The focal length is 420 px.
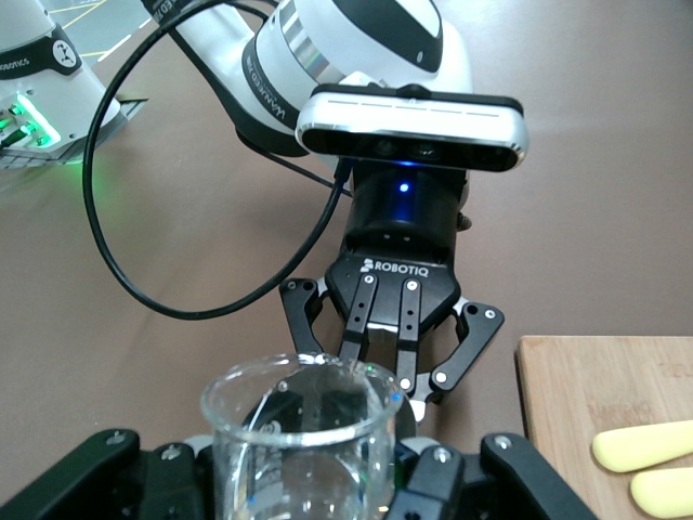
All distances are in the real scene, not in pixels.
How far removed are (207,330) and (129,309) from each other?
0.330 ft

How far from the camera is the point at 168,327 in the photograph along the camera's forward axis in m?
0.397

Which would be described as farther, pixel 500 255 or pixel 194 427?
pixel 500 255

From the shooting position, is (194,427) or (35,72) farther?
(35,72)

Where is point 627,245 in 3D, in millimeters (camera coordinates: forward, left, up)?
(364, -244, 14)

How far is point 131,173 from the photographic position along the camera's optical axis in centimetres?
60.0

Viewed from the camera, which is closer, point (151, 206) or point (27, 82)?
point (151, 206)

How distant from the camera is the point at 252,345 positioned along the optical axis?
0.366 meters

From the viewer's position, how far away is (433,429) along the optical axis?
29.2 cm

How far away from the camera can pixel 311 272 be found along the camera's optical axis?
16.15 inches

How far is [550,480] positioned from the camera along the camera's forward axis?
0.092 m

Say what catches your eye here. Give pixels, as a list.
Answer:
- beaker (298, 439)

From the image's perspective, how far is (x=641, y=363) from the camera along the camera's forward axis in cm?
27.6

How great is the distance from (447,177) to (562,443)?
6.98 inches

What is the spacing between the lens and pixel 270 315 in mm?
385

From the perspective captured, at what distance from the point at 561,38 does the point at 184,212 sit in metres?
0.611

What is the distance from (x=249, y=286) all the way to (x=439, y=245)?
0.229 metres

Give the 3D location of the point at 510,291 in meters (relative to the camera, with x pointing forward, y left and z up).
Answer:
(0.354, -0.137, -0.025)
